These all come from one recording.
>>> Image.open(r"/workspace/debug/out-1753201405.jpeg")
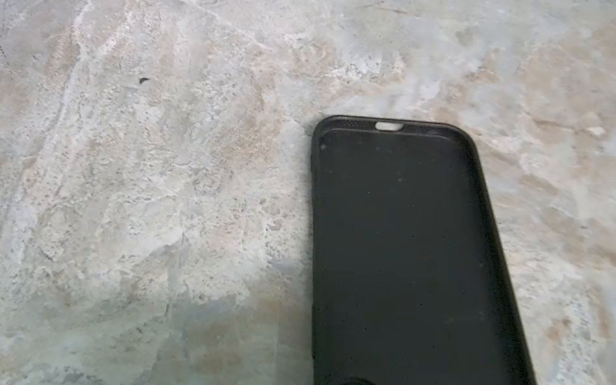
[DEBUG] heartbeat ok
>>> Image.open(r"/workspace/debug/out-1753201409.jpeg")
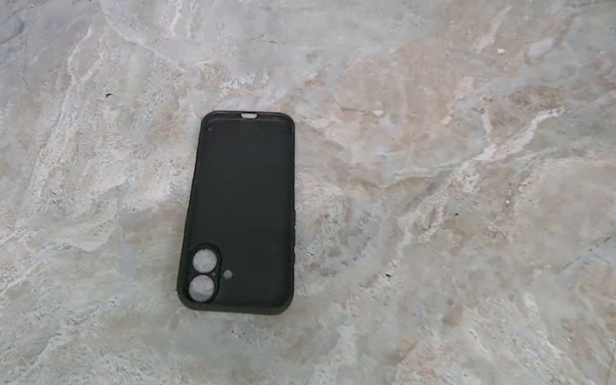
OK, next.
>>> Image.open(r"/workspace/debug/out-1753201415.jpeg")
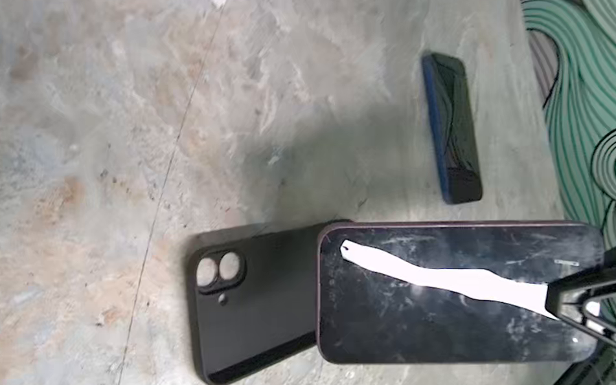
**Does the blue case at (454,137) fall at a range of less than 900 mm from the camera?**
Yes.

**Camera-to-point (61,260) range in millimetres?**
201

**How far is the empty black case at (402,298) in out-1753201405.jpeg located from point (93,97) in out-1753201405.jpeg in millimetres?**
167

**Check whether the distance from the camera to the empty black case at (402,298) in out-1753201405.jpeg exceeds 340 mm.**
No.

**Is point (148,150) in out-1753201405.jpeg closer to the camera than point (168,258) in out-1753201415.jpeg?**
Yes.

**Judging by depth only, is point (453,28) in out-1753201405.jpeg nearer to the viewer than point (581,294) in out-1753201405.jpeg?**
No.

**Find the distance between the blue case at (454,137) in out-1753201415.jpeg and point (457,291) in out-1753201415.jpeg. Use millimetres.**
263

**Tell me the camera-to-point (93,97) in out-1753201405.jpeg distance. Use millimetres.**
205

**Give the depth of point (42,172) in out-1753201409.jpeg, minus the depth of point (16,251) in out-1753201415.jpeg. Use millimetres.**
126

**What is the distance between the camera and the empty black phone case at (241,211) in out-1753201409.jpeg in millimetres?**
307

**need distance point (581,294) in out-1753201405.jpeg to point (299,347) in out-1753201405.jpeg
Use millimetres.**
115

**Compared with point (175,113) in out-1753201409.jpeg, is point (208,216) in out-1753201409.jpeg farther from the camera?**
No.

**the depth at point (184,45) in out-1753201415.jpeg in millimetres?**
264

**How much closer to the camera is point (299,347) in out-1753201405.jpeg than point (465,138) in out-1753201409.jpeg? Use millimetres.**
196

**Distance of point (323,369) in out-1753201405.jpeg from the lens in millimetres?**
156

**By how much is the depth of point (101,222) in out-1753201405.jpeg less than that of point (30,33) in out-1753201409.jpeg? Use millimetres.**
211

